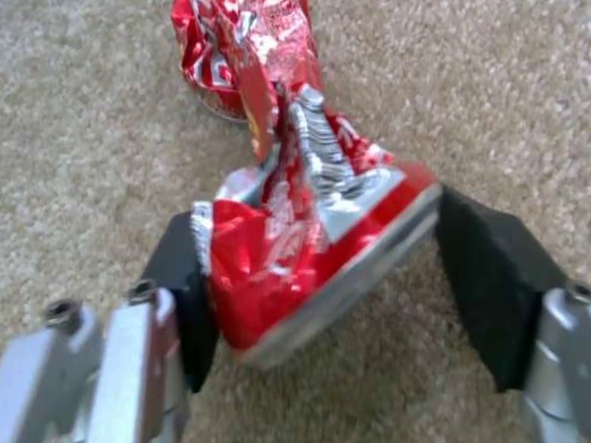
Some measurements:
- farther from camera: point x=520, y=173 than the crushed red can at x=296, y=234?
= yes
- Camera-to-point x=251, y=122 range? I need it in inches.
= 4.5
- What's the camera depth reading for point x=127, y=229? I need it in inches.
= 5.2
- From the camera, how far is point x=376, y=257? I need it in inches.
= 3.6
